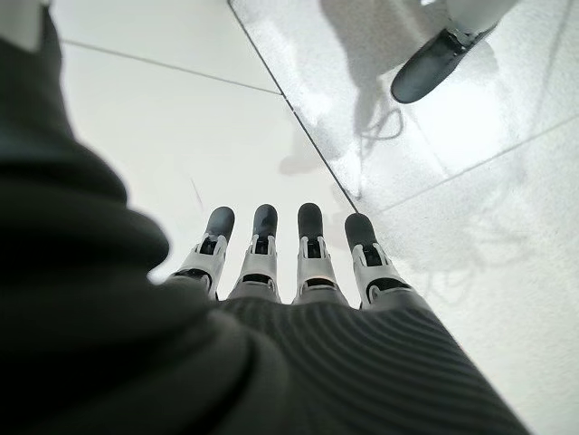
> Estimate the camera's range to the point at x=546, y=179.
Around 46.3 centimetres
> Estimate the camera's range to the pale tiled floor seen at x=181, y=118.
Around 26.1 centimetres
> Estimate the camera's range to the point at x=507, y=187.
Around 48.5 centimetres
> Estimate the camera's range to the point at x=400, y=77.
Around 50.1 centimetres
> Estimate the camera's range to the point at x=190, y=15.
Around 39.3 centimetres
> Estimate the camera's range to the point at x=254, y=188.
Around 29.2 centimetres
